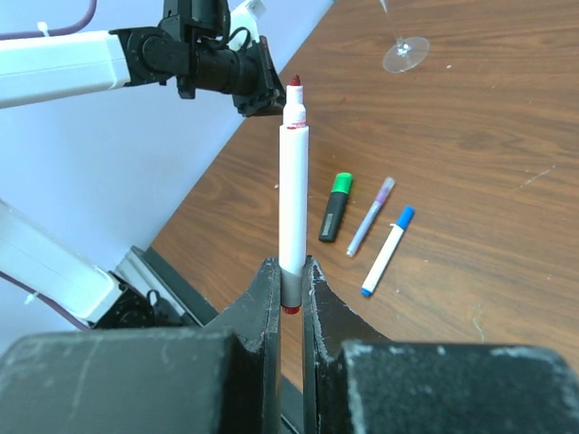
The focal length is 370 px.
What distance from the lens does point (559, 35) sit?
0.472 meters

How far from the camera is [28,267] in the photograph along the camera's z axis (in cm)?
38.6

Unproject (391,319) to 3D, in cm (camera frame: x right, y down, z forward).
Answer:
(11.2, 11.2, 40.4)

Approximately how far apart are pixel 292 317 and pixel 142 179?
452mm

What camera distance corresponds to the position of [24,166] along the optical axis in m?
0.619

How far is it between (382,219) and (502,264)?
5.95 inches

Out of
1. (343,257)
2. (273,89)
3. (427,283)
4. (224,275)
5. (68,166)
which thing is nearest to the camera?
(427,283)

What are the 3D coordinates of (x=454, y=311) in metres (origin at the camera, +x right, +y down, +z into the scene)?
(0.168, 0.096, 0.370)

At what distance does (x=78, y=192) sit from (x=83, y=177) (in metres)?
0.030

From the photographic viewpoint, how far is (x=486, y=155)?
441mm

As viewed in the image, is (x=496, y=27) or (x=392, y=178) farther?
(x=496, y=27)

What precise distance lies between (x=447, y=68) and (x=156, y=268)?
603 mm

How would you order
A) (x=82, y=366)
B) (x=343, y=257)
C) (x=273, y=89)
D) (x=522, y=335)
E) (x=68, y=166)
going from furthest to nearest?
(x=68, y=166) → (x=273, y=89) → (x=343, y=257) → (x=522, y=335) → (x=82, y=366)

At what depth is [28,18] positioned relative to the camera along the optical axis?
1.851 feet

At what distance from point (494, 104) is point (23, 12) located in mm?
685

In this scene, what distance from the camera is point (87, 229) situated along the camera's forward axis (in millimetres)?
714

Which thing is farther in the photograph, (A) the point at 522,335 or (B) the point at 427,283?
(B) the point at 427,283

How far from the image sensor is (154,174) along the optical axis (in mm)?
761

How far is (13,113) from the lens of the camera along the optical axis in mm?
588

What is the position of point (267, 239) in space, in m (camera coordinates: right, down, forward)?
(-0.033, 0.035, 0.575)

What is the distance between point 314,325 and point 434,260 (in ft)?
1.195

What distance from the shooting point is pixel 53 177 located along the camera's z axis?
2.135 feet

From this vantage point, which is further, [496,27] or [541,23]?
[496,27]
